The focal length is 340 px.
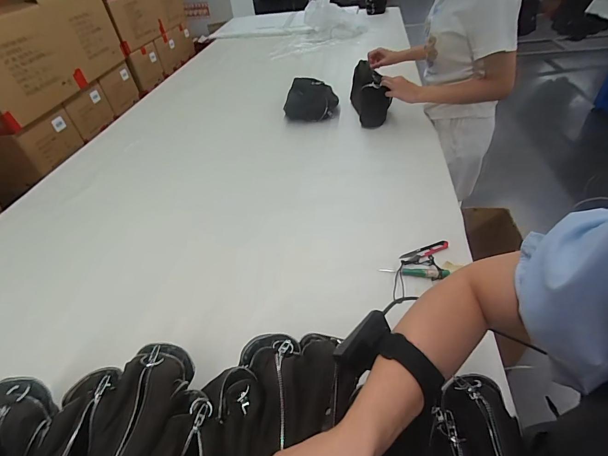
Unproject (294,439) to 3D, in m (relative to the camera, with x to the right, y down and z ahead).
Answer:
(-0.010, 0.216, 0.344)

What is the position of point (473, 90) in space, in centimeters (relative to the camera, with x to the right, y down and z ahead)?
(48.1, -39.1, 95.3)

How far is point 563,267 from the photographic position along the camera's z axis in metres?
0.248

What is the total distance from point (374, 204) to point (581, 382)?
66.0 cm

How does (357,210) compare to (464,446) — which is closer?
(464,446)

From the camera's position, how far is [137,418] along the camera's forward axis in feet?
1.246

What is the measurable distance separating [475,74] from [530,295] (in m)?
0.944

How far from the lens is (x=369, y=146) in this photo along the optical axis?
1.094 metres

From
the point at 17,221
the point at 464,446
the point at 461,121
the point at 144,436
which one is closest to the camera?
the point at 464,446

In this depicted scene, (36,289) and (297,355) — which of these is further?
(36,289)

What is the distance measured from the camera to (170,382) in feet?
1.393

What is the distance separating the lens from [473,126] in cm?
107.9

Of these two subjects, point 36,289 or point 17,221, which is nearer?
point 36,289

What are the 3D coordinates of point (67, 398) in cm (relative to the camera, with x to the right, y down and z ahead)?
(-29.7, 21.5, 42.3)

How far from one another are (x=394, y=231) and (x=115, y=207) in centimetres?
69.5

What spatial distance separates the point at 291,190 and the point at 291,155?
0.186m

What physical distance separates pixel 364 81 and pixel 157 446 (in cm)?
107.5

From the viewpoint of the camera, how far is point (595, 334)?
23.2cm

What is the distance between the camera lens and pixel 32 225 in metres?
0.869

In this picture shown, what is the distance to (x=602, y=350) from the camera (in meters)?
0.233

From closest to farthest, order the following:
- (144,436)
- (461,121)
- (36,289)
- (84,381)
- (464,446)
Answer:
(464,446) → (144,436) → (84,381) → (36,289) → (461,121)

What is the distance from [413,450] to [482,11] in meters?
0.977

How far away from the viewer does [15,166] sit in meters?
1.802
